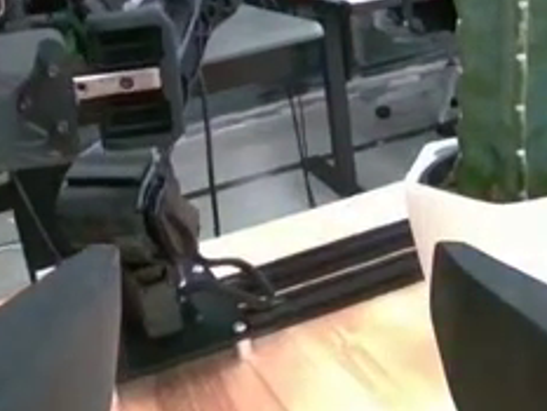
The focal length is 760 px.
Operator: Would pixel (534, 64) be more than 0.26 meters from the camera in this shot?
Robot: Yes
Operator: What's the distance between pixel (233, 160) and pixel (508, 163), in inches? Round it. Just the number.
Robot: 115
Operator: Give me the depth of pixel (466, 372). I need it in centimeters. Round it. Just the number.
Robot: 10
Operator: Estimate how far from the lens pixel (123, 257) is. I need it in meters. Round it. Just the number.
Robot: 0.54
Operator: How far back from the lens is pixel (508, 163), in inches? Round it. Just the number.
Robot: 19
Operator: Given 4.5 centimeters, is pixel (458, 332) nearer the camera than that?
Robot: No
